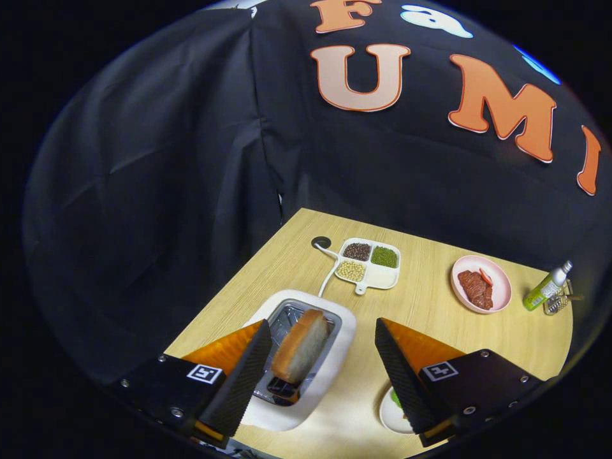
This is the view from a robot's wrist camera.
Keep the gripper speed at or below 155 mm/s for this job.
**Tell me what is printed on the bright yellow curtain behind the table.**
The curtain is black rather than yellow, and it carries large letters, including ones that spell UMI.

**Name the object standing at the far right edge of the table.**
It is a green bottle with a white top.

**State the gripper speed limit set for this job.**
The gripper speed limit is 155 mm/s.

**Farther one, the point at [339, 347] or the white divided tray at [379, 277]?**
the white divided tray

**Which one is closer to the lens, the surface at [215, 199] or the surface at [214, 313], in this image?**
the surface at [214, 313]

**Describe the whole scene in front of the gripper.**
A light wooden table stands against black fabric decorated with large orange letters. On it are a bread roll in a grey tray, a white divided dish of small ingredients, a pink bowl of reddish food and a green bottle. Two gripper fingers with black and orange parts reach in from the bottom of the view.

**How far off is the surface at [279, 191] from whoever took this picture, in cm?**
around 91.5 centimetres

